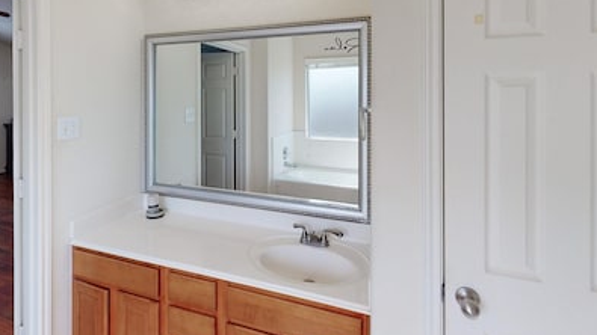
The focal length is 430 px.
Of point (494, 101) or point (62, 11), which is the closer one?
point (494, 101)

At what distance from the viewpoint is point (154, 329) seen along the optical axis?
1.86 metres

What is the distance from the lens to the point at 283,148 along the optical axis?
2172 mm

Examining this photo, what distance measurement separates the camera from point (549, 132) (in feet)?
3.79

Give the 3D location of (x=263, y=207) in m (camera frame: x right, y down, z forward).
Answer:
(-0.18, 0.20, 2.19)

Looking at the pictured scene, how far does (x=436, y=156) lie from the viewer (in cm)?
126

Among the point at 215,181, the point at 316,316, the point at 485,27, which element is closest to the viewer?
the point at 485,27

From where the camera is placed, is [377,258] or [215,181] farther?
[215,181]

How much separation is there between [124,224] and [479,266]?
5.82ft

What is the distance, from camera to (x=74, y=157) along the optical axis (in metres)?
2.08

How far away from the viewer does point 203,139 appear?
2.38 metres

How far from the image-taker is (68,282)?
6.91ft

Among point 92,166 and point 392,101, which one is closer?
point 392,101

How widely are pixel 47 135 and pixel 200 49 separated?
89cm

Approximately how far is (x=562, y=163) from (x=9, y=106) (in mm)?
9173

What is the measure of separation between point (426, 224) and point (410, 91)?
391 mm

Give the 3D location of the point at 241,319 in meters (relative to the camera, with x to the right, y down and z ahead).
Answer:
(-0.23, 0.59, 1.67)

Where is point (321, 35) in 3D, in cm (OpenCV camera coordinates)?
(10, -62, 202)

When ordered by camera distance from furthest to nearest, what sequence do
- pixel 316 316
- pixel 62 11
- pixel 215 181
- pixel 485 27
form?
pixel 215 181, pixel 62 11, pixel 316 316, pixel 485 27

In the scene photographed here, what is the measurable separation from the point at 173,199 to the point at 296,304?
1185 millimetres

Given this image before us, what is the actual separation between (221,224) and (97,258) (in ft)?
2.05

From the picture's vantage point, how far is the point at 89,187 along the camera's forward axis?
2180mm

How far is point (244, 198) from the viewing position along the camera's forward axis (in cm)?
224
